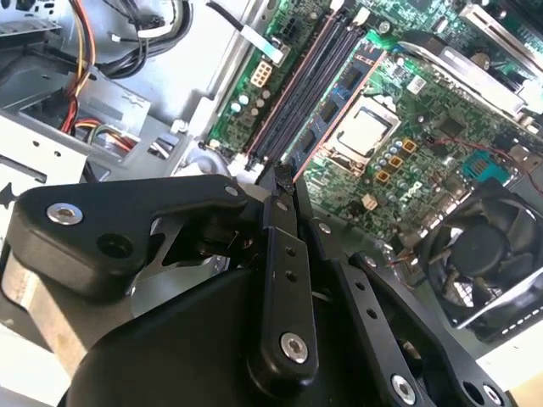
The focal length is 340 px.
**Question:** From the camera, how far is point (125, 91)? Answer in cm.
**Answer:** 25.0 cm, roughly.

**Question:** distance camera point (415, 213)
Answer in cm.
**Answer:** It's about 35.5 cm away.

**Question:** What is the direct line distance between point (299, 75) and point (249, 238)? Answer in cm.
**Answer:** 20.2 cm

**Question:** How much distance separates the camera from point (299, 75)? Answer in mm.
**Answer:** 276 mm from the camera.

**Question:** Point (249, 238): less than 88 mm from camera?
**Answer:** No.

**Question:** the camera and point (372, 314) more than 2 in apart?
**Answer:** Yes.

